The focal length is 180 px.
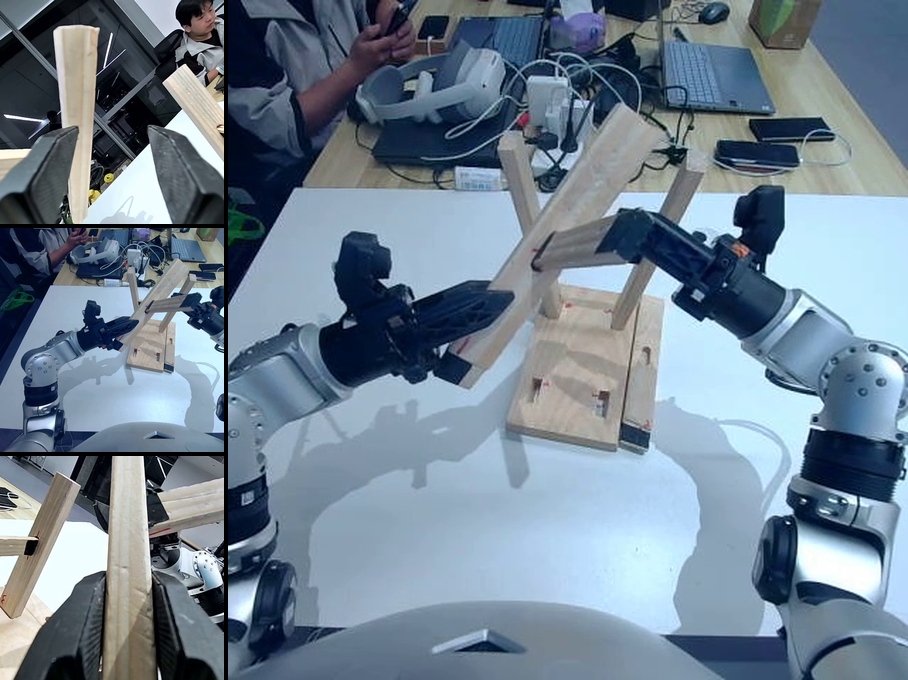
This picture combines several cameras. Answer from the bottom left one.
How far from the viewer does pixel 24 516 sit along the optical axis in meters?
0.728

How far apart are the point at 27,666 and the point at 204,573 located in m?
0.294

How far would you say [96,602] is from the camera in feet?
0.229

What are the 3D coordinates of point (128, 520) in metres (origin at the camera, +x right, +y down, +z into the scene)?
(0.009, -0.025, 0.096)

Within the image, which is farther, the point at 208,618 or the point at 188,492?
the point at 188,492

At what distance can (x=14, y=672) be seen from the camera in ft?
0.742

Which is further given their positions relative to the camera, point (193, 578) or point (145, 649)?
point (193, 578)

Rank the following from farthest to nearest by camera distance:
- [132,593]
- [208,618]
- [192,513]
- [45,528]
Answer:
[45,528] → [192,513] → [132,593] → [208,618]

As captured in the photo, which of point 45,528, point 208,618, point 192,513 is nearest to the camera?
point 208,618

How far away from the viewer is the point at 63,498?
24.1 centimetres

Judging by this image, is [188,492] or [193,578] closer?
[188,492]

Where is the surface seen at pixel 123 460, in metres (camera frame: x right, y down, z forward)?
(0.007, -0.061, 0.107)

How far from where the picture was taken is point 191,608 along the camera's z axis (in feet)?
0.201

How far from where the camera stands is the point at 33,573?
280 millimetres

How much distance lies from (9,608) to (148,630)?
0.280m

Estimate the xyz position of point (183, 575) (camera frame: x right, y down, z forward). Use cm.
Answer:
(11.5, 1.2, 28.4)

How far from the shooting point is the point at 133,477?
0.106 m

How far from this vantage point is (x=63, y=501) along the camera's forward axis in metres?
0.242

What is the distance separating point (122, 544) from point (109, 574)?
17 mm

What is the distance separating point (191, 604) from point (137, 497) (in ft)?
0.218

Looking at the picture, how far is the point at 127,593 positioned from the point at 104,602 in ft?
0.035

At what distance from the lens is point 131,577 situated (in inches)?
3.21
